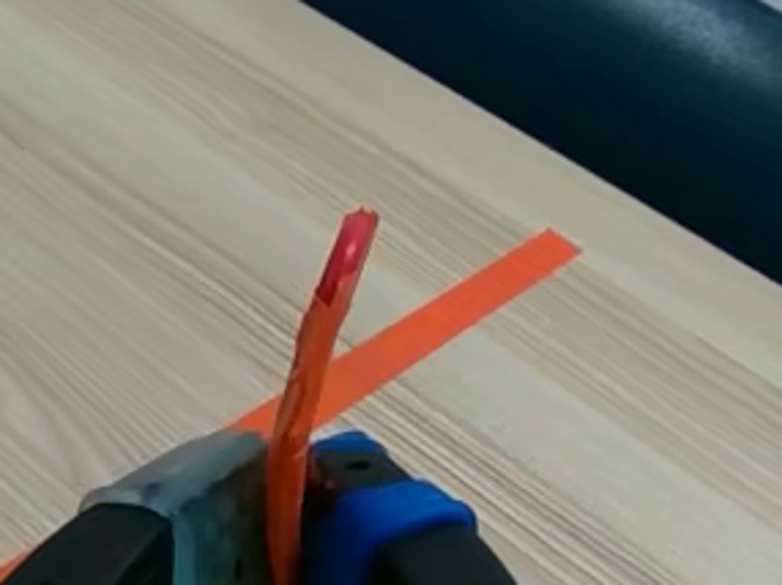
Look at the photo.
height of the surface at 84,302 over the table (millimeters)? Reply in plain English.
It's 0 mm up.
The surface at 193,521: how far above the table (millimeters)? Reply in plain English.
It's 178 mm up.
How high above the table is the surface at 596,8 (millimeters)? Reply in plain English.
It's 48 mm up.
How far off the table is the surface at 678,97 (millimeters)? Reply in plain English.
Its height is 31 mm.
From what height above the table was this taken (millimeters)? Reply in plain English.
It's 261 mm up.
